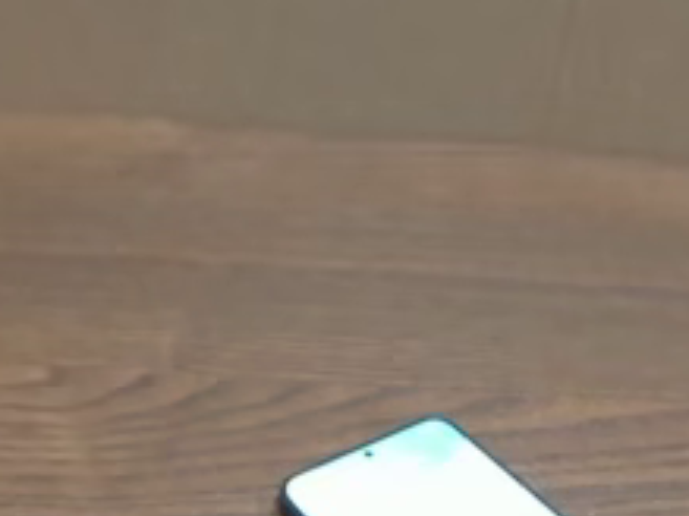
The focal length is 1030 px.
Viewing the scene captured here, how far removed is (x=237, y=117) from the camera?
0.622 meters

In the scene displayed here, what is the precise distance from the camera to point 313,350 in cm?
42.5

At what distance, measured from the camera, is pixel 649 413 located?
0.410 m

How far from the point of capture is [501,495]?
0.348m

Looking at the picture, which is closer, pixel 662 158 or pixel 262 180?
pixel 262 180

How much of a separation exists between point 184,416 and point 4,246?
0.494 feet

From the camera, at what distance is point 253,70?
0.608m

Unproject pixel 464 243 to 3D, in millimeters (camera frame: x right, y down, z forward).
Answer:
(60, -7, 517)

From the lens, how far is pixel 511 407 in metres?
0.406

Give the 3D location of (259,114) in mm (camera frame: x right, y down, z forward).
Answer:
(-52, -87, 621)

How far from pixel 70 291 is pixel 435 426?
0.571 ft

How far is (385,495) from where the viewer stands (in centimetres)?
34.3

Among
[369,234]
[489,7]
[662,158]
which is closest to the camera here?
[369,234]

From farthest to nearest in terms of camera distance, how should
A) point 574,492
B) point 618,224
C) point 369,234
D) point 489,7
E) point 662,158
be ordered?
1. point 662,158
2. point 489,7
3. point 618,224
4. point 369,234
5. point 574,492

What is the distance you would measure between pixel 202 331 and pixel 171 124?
21.8cm

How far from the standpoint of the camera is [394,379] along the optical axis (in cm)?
41.3

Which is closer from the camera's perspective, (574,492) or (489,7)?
(574,492)

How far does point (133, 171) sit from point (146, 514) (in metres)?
0.258

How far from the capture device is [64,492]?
34.0 centimetres

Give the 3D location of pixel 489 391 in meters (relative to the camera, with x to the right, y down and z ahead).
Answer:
(0.058, 0.054, 0.413)

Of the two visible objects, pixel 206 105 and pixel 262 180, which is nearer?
pixel 262 180

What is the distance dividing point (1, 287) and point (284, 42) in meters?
0.241

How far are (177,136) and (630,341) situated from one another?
0.287 metres
